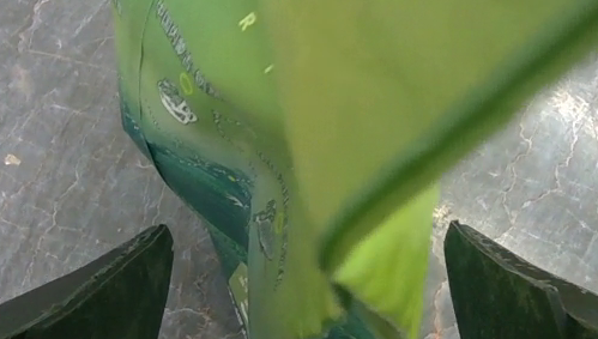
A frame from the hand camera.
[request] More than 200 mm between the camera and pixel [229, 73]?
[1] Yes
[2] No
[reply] [2]
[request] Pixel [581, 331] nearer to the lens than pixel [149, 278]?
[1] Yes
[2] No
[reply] [1]
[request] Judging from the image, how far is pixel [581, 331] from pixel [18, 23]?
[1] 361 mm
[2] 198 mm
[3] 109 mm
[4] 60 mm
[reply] [1]
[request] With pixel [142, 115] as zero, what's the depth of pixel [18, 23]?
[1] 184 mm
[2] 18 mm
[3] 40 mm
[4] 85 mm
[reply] [1]
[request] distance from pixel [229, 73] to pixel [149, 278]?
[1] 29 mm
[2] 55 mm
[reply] [2]
